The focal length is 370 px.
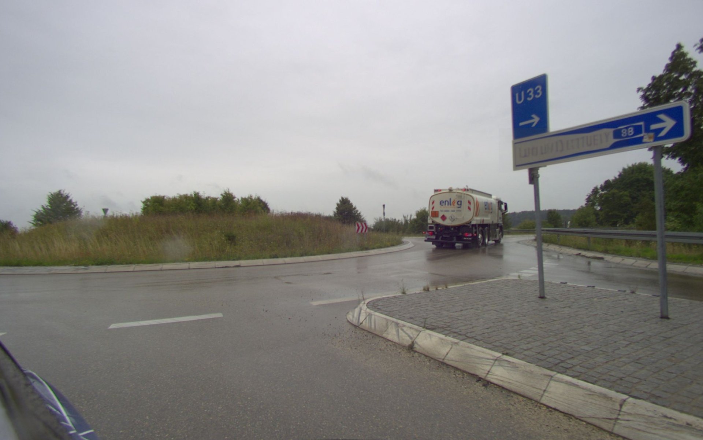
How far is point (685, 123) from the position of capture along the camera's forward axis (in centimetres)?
420

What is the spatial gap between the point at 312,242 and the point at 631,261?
40.0 feet

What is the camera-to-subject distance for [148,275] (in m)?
10.6

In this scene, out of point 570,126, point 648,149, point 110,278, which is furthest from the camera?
point 110,278

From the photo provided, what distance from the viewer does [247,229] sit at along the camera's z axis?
58.4 feet

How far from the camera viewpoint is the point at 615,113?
4796 millimetres

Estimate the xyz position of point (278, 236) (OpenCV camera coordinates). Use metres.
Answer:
(-3.26, 0.83, 17.60)

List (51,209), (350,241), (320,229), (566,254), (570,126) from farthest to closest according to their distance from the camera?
(51,209), (320,229), (350,241), (566,254), (570,126)

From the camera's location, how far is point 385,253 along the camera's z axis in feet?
54.4

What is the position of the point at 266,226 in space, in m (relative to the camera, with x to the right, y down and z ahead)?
(-4.02, 0.40, 18.39)

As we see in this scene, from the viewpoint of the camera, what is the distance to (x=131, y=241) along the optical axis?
15380 mm

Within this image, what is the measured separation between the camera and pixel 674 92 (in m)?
4.34

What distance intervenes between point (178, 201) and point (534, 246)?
20124mm

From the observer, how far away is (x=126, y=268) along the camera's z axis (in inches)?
439

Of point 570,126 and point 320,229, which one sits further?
point 320,229

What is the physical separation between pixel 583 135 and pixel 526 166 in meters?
0.99

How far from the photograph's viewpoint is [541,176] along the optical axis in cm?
575

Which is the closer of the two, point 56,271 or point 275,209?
point 56,271

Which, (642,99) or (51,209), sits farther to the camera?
(51,209)

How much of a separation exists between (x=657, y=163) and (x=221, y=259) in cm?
1229

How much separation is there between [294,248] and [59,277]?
8012 millimetres

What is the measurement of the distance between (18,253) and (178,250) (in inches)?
227

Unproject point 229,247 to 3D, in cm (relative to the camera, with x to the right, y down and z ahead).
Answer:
(-482, 114, 1513)
